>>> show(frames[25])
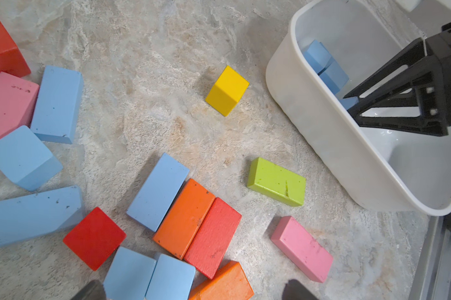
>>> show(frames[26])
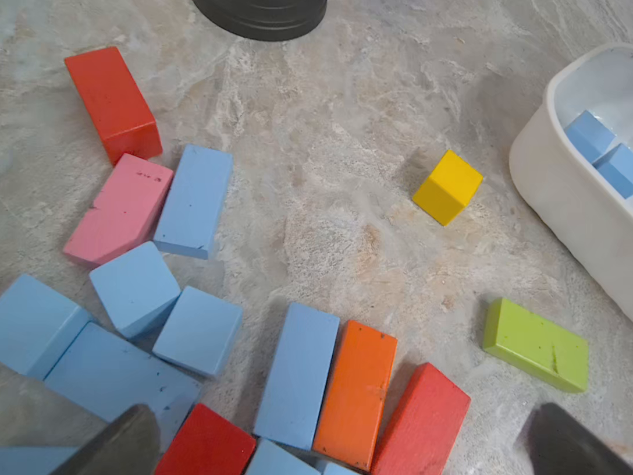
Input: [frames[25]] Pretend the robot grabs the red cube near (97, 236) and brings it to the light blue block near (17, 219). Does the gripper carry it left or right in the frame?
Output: left
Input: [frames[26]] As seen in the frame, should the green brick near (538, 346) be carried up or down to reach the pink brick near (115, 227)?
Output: up
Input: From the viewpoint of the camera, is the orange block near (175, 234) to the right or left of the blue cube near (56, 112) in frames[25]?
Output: right
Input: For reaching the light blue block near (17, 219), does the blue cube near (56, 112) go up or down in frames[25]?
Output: down
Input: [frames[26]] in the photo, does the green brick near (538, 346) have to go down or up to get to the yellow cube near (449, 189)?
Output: up
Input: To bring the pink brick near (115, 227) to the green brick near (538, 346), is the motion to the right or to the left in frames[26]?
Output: right
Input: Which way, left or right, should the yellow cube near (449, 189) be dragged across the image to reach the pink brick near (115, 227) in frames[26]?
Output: left
